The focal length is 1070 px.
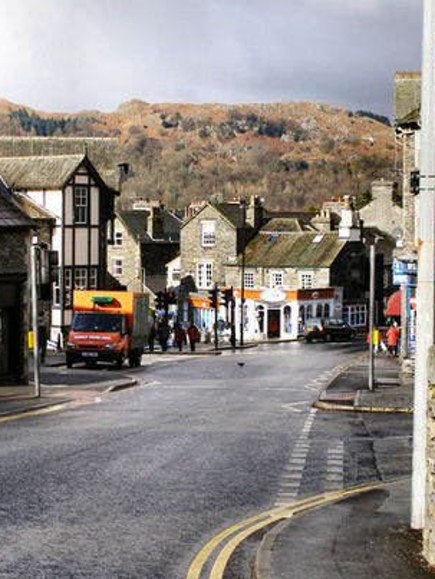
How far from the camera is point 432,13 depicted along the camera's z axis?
11417mm

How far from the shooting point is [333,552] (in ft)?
35.5

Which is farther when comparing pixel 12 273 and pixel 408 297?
pixel 408 297

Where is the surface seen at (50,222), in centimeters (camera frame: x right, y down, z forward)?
(-935, -375, 6024)

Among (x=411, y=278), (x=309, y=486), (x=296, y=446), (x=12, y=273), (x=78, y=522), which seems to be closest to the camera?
(x=78, y=522)

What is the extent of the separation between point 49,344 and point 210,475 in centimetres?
4706

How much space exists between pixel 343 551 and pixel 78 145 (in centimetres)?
5884

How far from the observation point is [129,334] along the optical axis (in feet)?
150

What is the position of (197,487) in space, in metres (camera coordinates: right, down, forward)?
(-0.28, 2.80, 15.03)

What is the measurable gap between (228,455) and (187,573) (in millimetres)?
8117

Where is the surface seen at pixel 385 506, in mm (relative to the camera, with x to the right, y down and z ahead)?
(2098, 2717, 13384)

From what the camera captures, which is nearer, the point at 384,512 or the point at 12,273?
the point at 384,512

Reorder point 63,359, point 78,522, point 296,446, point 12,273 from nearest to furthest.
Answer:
point 78,522 < point 296,446 < point 12,273 < point 63,359

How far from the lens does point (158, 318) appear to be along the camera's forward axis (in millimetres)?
77579

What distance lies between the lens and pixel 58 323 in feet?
203

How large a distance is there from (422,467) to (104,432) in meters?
10.7

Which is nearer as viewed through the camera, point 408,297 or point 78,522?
point 78,522

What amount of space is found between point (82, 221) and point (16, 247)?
95.7 ft

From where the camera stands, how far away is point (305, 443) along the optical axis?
20473 millimetres

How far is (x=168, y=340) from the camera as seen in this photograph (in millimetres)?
71055

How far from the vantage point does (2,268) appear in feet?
105

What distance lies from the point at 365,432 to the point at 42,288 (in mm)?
10451

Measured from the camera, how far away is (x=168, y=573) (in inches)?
403
